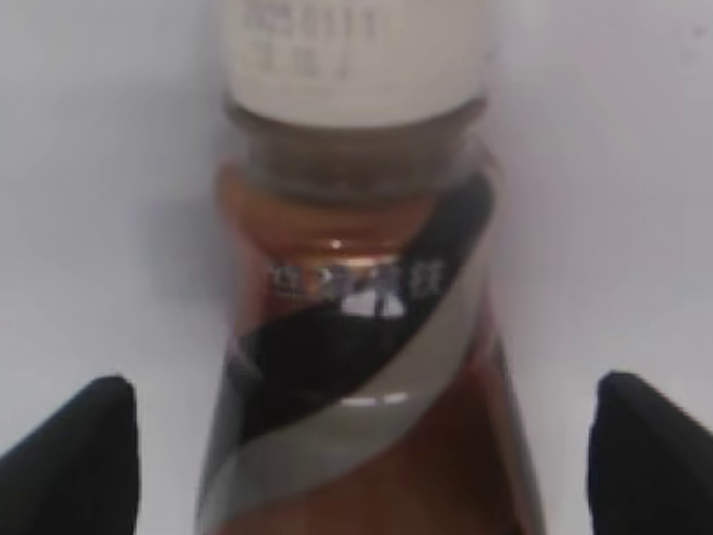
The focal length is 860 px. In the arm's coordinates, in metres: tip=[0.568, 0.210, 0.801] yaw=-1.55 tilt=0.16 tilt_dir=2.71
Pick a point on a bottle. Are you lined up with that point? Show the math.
Bottle: at (368, 520)
Spot straight below the gripper: (364, 436)
Offset right in the image: about 0.001 m
Offset up in the image: about -0.002 m
Image right, in the arm's axes = (cos(yaw), sin(yaw)) = (cos(-1.55), sin(-1.55)) = (0.021, -1.000)
Image up, in the arm's axes = (-sin(yaw), cos(yaw)) = (1.000, 0.021)
Move = offset right * image right + offset up * image up = 0.001 * (0.021, -1.000) + (-0.002) * (1.000, 0.021) = (-0.002, -0.001) m
Goal = tip + move = (0.568, 0.210) + (-0.002, -0.001) = (0.566, 0.209) m
Distance to move = sqrt((-0.002)^2 + (-0.001)^2) = 0.002 m
Lined up (within 0.02 m)? 0.002 < 0.02, so yes
